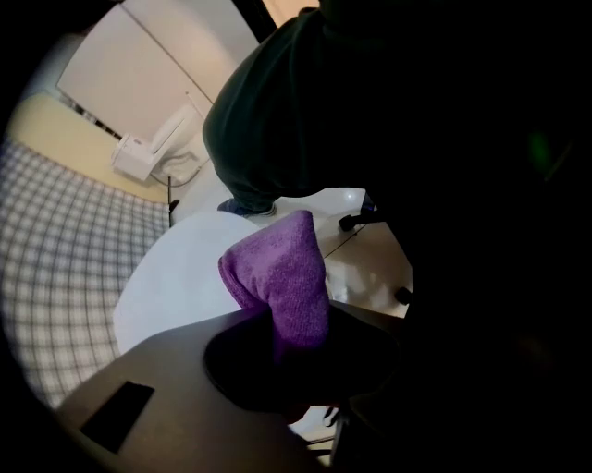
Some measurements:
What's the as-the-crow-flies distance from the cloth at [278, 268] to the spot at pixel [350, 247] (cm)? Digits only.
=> 55.4
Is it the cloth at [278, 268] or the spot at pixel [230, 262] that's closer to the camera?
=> cloth at [278, 268]
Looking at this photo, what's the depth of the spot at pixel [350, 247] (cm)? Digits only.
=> 58.2
